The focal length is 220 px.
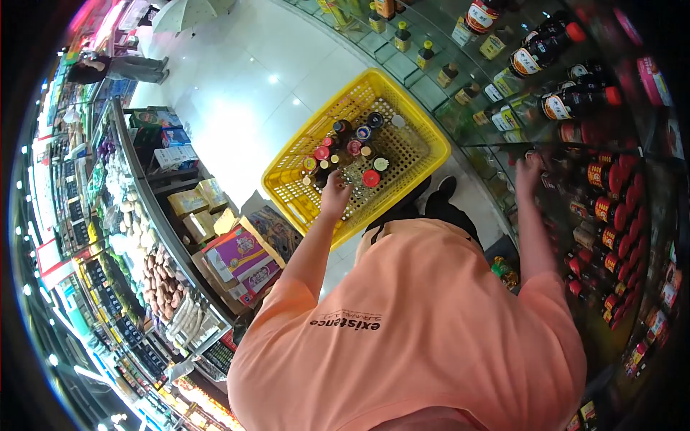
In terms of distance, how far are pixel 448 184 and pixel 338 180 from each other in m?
1.029

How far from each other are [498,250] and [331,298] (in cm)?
149.3

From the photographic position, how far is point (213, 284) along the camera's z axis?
113.1 centimetres

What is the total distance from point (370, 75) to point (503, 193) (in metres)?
1.096

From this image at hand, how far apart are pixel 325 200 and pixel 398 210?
44.5cm

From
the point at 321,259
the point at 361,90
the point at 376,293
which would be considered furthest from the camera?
the point at 361,90

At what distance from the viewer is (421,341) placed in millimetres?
214

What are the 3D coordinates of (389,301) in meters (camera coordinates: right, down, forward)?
(0.048, 0.108, 0.275)

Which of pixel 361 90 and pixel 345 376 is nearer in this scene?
pixel 345 376

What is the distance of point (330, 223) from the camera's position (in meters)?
0.559

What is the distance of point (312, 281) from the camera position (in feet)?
1.613

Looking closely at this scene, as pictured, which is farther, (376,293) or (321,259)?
(321,259)

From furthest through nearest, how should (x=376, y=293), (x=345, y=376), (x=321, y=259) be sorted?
(x=321, y=259)
(x=376, y=293)
(x=345, y=376)

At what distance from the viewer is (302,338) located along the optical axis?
0.236 m

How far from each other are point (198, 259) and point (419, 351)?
1479 mm

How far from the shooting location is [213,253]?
113.4 centimetres

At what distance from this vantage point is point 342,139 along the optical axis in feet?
2.959

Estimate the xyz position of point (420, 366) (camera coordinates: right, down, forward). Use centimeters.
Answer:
(6.9, 15.3, 18.4)

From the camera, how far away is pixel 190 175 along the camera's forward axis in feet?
5.993

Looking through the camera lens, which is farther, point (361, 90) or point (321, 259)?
point (361, 90)

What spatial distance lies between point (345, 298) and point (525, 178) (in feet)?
1.661

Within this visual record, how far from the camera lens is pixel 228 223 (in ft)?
4.567

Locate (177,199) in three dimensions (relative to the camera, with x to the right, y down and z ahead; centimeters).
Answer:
(-141.1, -16.4, 135.0)
